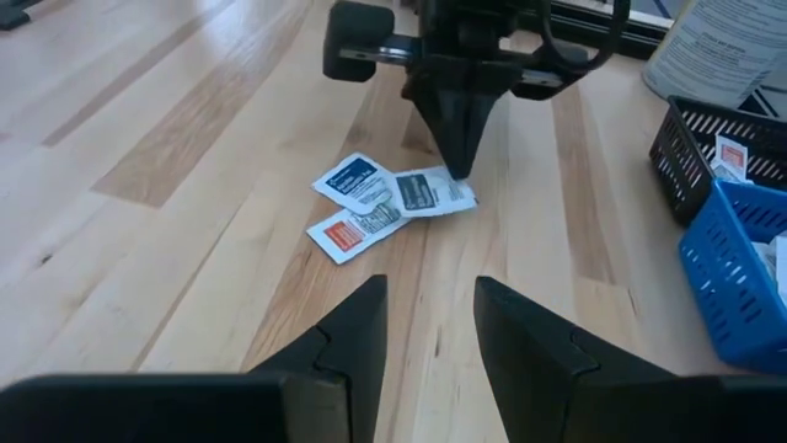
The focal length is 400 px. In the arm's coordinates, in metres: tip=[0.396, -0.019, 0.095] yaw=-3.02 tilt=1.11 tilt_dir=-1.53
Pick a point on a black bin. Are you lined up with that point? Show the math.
Black bin: pixel (742, 127)
Spot straight below the gripper: (378, 414)
Error right in the image ≈ 0.298 m
Error up in the image ≈ 0.227 m
Image right, in the arm's axes = (cos(yaw), sin(yaw)) = (cos(-3.02), sin(-3.02)) = (-0.993, -0.121)
Image up, in the arm's axes = (-sin(yaw), cos(yaw)) = (0.121, -0.993)
Move = error right × image right + error up × image up = 0.298 × (-0.993, -0.121) + 0.227 × (0.121, -0.993) = (-0.268, -0.261) m
Target = tip + move = (0.396, -0.019) + (-0.268, -0.261) = (0.128, -0.280) m
Distance to move = √((-0.268)² + (-0.261)²) = 0.374 m
Lined up (within 0.02 m)? 0.374 ≥ 0.02, so no
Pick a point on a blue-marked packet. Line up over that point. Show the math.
Blue-marked packet: pixel (353, 183)
Spot straight below the gripper: (378, 414)
Error right in the image ≈ -0.023 m
Error up in the image ≈ 0.151 m
Image right, in the arm's axes = (cos(yaw), sin(yaw)) = (cos(-3.02), sin(-3.02)) = (-0.993, -0.121)
Image up, in the arm's axes = (-sin(yaw), cos(yaw)) = (0.121, -0.993)
Move = error right × image right + error up × image up = -0.023 × (-0.993, -0.121) + 0.151 × (0.121, -0.993) = (0.041, -0.147) m
Target = tip + move = (0.396, -0.019) + (0.041, -0.147) = (0.437, -0.166) m
Distance to move = √(0.041² + (-0.147)²) = 0.153 m
Lined up before moving (within 0.02 m)? 0.153 ≥ 0.02, so no
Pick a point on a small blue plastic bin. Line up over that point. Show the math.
Small blue plastic bin: pixel (755, 308)
Spot straight below the gripper: (378, 414)
Error right in the image ≈ 0.193 m
Error up in the image ≈ 0.048 m
Image right, in the arm's axes = (cos(yaw), sin(yaw)) = (cos(-3.02), sin(-3.02)) = (-0.993, -0.121)
Image up, in the arm's axes = (-sin(yaw), cos(yaw)) = (0.121, -0.993)
Move = error right × image right + error up × image up = 0.193 × (-0.993, -0.121) + 0.048 × (0.121, -0.993) = (-0.186, -0.071) m
Target = tip + move = (0.396, -0.019) + (-0.186, -0.071) = (0.210, -0.090) m
Distance to move = √((-0.186)² + (-0.071)²) = 0.199 m
Lined up before moving (within 0.02 m)? 0.199 ≥ 0.02, so no
